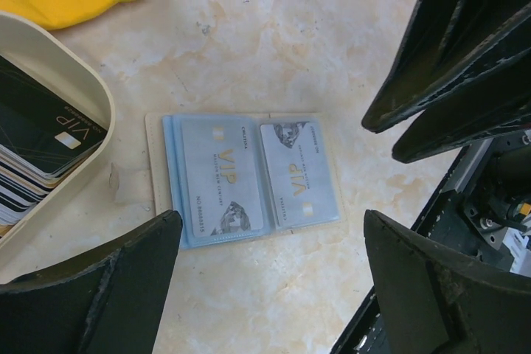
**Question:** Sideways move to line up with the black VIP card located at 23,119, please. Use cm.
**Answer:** 13.0 to the left

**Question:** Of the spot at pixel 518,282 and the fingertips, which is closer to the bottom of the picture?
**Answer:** the spot at pixel 518,282

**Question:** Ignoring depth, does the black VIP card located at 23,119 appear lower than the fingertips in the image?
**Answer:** no

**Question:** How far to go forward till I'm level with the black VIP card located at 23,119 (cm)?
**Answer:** 4.8

